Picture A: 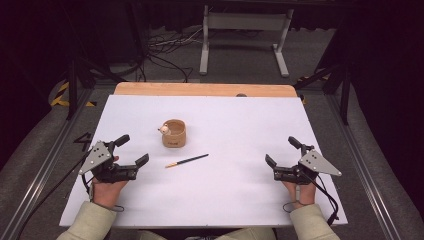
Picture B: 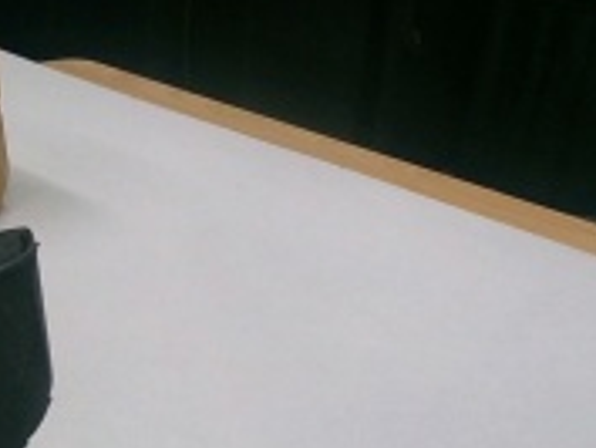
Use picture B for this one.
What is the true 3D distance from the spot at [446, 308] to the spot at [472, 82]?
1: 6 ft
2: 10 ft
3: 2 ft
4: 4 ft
1
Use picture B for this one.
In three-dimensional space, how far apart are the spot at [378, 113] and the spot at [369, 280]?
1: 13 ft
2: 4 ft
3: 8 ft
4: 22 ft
2
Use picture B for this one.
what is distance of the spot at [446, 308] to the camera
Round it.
1 ft
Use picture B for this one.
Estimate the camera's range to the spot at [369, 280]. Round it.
1 ft
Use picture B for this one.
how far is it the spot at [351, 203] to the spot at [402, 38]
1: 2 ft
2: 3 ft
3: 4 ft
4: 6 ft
3
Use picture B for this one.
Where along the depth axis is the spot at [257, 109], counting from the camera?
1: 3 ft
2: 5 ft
2
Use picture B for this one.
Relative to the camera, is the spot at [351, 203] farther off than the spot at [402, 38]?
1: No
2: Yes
1
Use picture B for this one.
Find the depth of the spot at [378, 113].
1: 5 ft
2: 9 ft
1
